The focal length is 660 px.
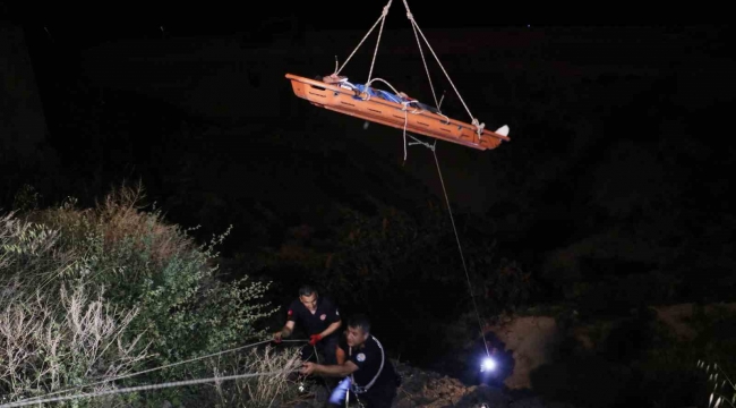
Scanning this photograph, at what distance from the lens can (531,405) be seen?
7.93m

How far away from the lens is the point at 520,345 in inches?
431

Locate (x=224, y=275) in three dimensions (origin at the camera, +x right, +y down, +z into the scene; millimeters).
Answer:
(-2208, 1108, 10102)

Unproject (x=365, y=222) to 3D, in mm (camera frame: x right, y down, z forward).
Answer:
(-55, 363, 12727)

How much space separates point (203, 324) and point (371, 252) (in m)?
6.32

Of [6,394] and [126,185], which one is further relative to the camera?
[126,185]

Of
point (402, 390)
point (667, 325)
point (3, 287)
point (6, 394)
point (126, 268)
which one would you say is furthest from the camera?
point (667, 325)

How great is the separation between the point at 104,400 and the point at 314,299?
9.65 feet

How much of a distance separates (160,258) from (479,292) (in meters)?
6.34

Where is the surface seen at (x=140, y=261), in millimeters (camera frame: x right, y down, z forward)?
(-2206, 556, 6367)

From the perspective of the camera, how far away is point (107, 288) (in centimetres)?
570

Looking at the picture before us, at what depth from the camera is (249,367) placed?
5938 millimetres

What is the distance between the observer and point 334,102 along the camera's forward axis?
4727mm

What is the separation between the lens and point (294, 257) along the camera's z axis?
13680 mm

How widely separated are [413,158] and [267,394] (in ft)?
35.0

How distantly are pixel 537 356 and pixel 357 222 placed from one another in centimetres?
421

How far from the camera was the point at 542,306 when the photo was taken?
11.8 meters

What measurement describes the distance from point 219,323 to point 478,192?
1010 centimetres

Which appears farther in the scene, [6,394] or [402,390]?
[402,390]

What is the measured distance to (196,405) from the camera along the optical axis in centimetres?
540

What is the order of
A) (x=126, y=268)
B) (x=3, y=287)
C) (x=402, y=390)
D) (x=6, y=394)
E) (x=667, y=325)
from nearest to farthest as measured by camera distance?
(x=6, y=394) < (x=3, y=287) < (x=126, y=268) < (x=402, y=390) < (x=667, y=325)

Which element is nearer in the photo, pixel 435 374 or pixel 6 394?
pixel 6 394

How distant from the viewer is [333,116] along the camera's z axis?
16375 millimetres
